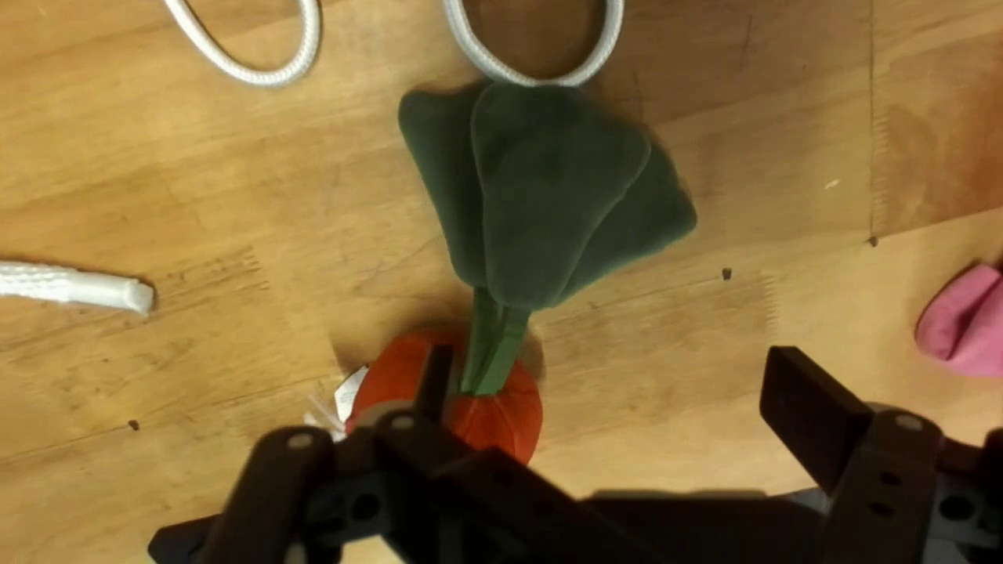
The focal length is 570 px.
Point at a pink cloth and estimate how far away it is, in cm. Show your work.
Location: (959, 330)
Edges: (959, 277), (959, 371)
Size in pixels = 371 - 277 = 94 px
Actual size ~ 4.5 cm
Depth = focal length * actual size / size in pixels = 570 * 4.5 / 94 = 27.3 cm
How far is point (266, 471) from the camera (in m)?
0.099
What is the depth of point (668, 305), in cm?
27.0
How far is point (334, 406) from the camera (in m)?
0.291
